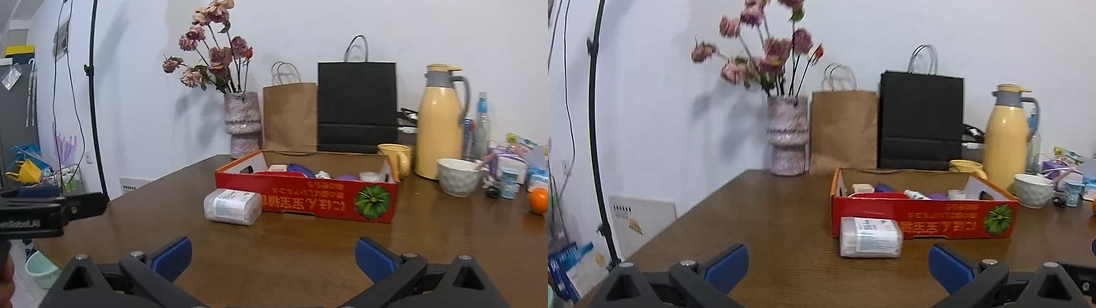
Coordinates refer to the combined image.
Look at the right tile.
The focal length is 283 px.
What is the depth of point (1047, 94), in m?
0.85
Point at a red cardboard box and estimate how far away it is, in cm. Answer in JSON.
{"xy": [920, 223], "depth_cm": 42.8}
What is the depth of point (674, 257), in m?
0.35
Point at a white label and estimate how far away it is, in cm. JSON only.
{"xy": [870, 238], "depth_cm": 36.5}
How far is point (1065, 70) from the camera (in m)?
0.82
